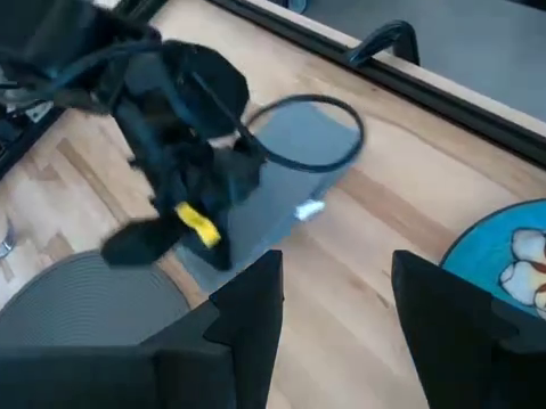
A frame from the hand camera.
**Question:** I want to know how far the grey cloth napkin near (x=287, y=221) is from the camera.
(1) 28.1 centimetres
(2) 19.9 centimetres
(3) 56.1 centimetres
(4) 39.7 centimetres
**Answer:** (4) 39.7 centimetres

**Question:** Which has the larger distance to the camera, the spot at pixel (x=80, y=23) or the spot at pixel (x=328, y=242)?
(1) the spot at pixel (x=328, y=242)
(2) the spot at pixel (x=80, y=23)
**Answer:** (1) the spot at pixel (x=328, y=242)

**Question:** What's the camera's distance to the spot at pixel (x=332, y=133)?
(1) 83.6 centimetres
(2) 169.2 centimetres
(3) 20.4 centimetres
(4) 41.3 centimetres
**Answer:** (4) 41.3 centimetres

**Question:** How far back from the lens is the spot at pixel (x=405, y=237)?
(1) 34.7 centimetres
(2) 68.6 centimetres
(3) 17.5 centimetres
(4) 8.8 centimetres
**Answer:** (1) 34.7 centimetres

**Question:** Need depth of the spot at pixel (x=74, y=79) from the camera.
(1) 56.7 centimetres
(2) 27.2 centimetres
**Answer:** (2) 27.2 centimetres

**Question:** Calculate the distance from the spot at pixel (x=328, y=242) to the spot at pixel (x=332, y=133).
(1) 12.4 centimetres
(2) 20.5 centimetres
**Answer:** (1) 12.4 centimetres

